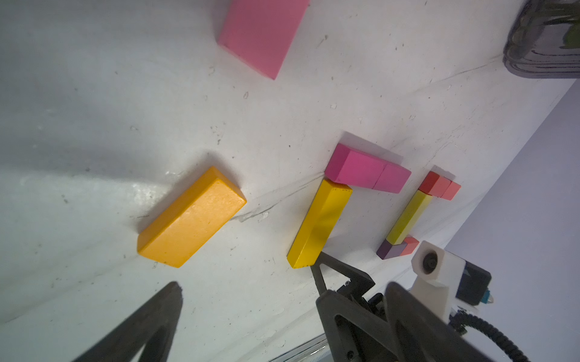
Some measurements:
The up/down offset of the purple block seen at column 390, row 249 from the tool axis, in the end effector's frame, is 153 millimeters down.
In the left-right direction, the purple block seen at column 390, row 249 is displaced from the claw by 167 millimeters right.
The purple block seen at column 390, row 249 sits 323 millimeters from the camera.
